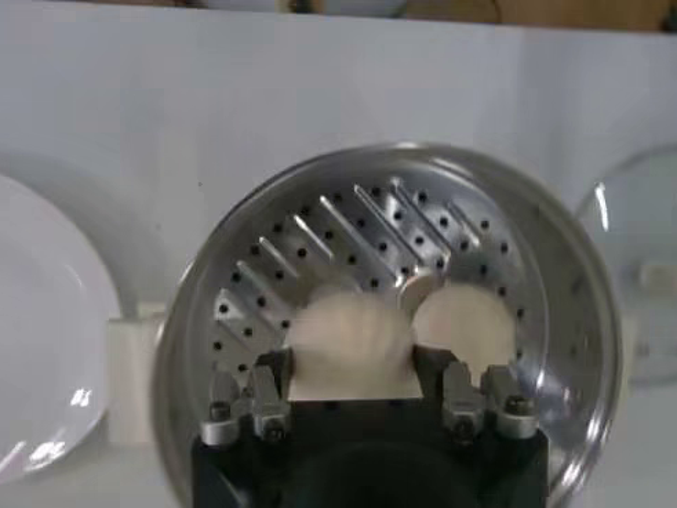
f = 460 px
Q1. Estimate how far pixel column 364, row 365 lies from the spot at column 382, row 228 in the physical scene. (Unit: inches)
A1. 5.1 inches

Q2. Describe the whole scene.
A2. A black gripper reaches over a round, shiny metal steamer with holes and raised ridges in its base, and pale, round, bun-like items are at its jaws and in the steamer. A white plate sits to the left and a clear, round lid-like object is partly visible to the right. Everything is on a white table, and the view is somewhat blurry.

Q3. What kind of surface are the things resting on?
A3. They are resting on a plain white tabletop.

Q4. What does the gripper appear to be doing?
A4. It seems to be picking up or placing a pale, round, bun-like item at the metal steamer.

